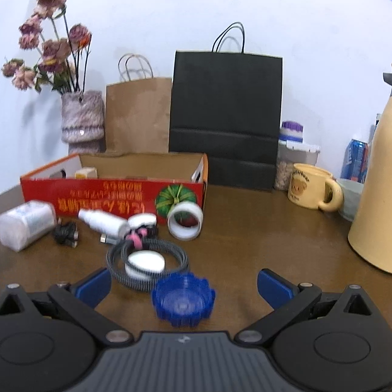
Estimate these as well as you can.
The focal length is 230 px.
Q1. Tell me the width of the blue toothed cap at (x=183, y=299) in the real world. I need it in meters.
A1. Close to 0.053 m.

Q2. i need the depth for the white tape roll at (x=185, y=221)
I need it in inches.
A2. Maybe 12.5 in.

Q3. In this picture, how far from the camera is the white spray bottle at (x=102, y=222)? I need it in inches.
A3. It's roughly 11.2 in from the lens.

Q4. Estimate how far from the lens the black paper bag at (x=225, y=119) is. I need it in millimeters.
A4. 471 mm, roughly.

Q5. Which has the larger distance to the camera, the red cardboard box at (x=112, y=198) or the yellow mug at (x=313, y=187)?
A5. Probably the yellow mug.

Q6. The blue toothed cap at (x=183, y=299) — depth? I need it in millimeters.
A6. 181 mm, roughly.

